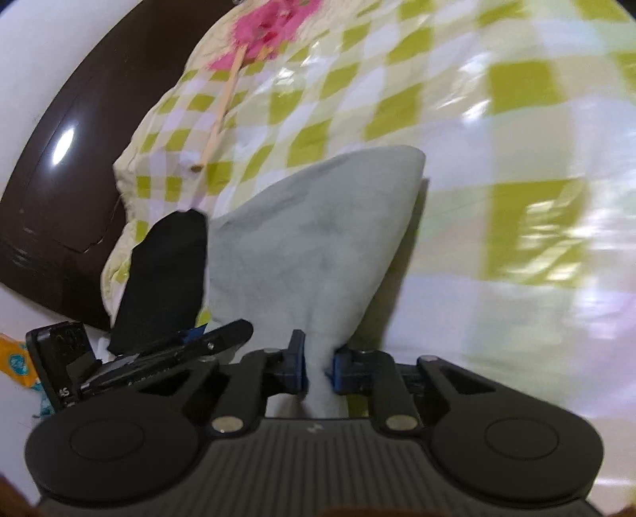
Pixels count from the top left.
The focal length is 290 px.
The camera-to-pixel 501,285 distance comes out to 5 inches.
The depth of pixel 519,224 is 5 inches.
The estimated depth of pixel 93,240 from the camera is 27 inches.
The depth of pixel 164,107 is 24 inches.
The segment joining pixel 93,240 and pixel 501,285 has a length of 37 inches.
